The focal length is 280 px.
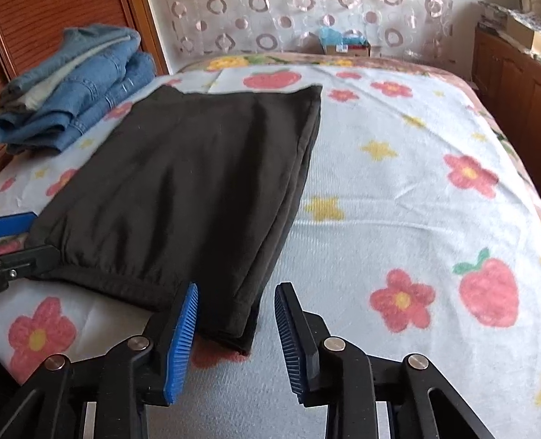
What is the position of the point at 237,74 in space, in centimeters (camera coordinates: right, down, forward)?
(-4.5, -22.0, 39.2)

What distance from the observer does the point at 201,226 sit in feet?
0.542

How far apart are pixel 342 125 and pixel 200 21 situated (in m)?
2.196

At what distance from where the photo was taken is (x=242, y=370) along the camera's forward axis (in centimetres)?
12.2

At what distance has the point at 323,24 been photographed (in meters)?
1.664

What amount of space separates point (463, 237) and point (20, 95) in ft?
1.525

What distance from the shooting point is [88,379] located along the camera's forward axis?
0.058m

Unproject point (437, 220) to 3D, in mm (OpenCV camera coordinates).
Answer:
(117, 1, 174)

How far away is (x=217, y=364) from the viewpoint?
124 mm

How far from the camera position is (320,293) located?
0.482ft

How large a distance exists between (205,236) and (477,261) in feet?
0.568

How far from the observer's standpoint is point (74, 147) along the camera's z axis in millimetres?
281

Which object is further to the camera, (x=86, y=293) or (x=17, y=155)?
(x=17, y=155)

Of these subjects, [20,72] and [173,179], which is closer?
[173,179]

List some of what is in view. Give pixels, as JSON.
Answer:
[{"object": "wooden wardrobe", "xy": [8, 20]}]

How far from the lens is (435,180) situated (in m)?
0.202

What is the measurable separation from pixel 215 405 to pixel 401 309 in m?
0.105

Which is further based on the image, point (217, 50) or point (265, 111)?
point (217, 50)
